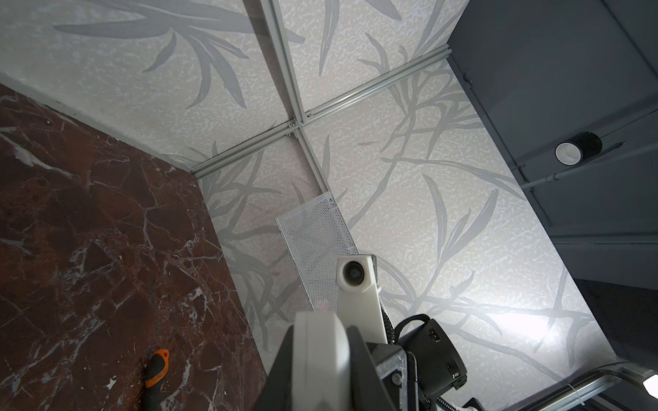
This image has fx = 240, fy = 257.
Of the point at 313,65 and the point at 79,68, the lower depth value goes to the point at 79,68.
The distance from the camera to the point at 411,288 is 74 cm.
Between the point at 301,306 and the point at 173,281, the one that lies farther from the camera is the point at 301,306.
From where the picture was taken, the point at 60,286 is about 28 cm away.
